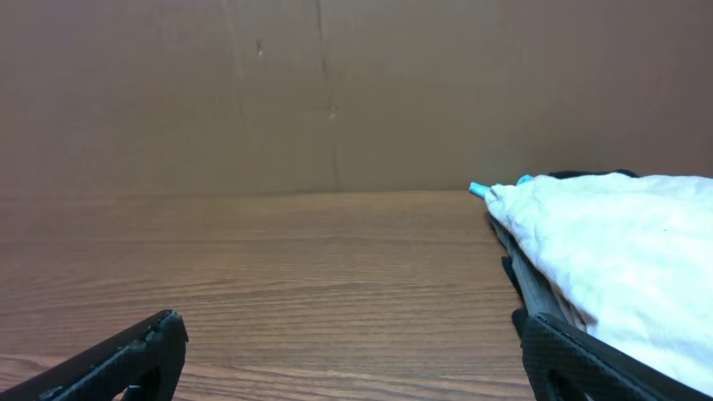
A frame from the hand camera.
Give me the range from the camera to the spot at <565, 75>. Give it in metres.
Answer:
0.544 m
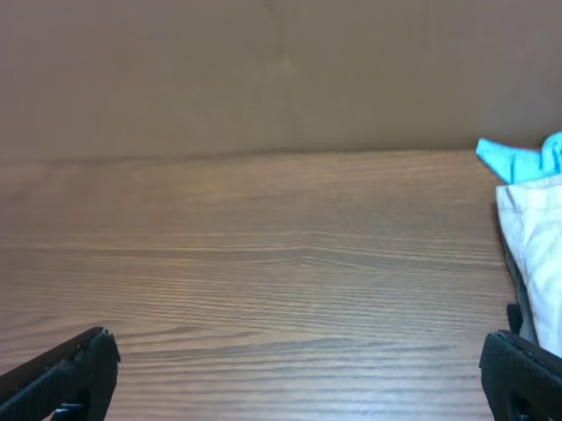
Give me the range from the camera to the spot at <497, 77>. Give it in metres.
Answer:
0.420 m
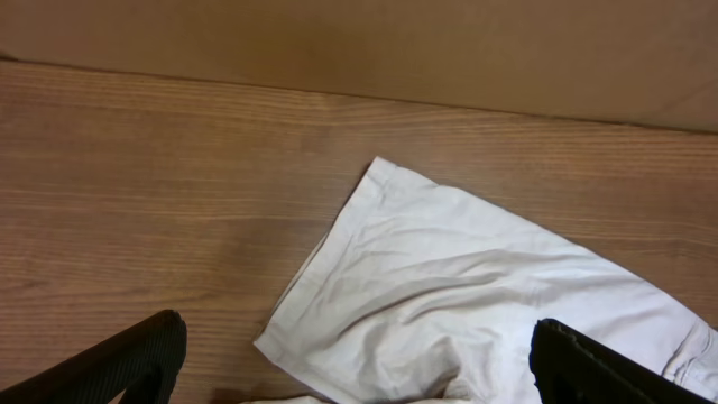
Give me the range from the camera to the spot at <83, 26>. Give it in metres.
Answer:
0.368 m
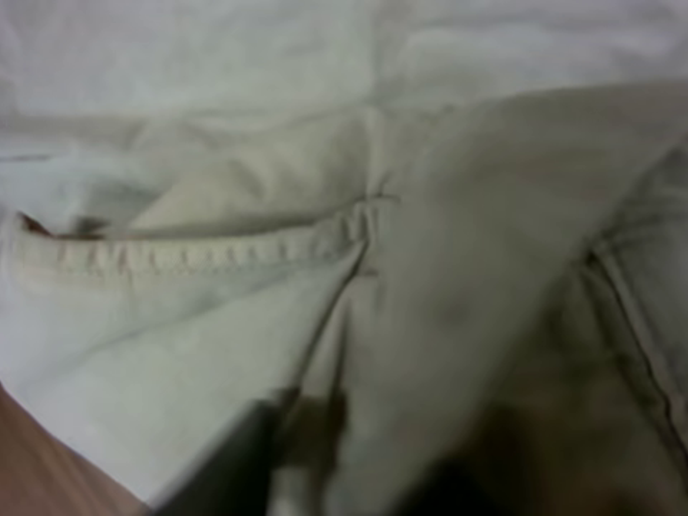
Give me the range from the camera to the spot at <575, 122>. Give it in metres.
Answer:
0.119 m
